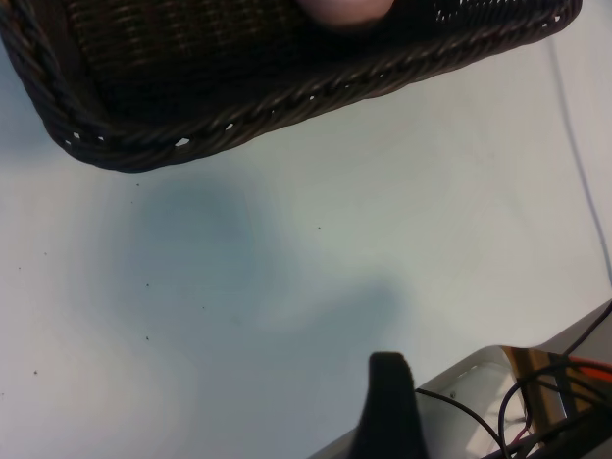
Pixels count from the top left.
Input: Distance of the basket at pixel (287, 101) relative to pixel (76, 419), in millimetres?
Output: 206 mm
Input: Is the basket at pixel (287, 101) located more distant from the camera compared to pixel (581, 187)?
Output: No
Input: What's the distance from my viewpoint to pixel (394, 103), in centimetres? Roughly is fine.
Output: 36 cm
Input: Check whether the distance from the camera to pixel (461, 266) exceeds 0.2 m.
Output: Yes
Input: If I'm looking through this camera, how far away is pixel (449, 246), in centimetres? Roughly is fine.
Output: 38 cm
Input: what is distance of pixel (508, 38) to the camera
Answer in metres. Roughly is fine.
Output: 0.27 m
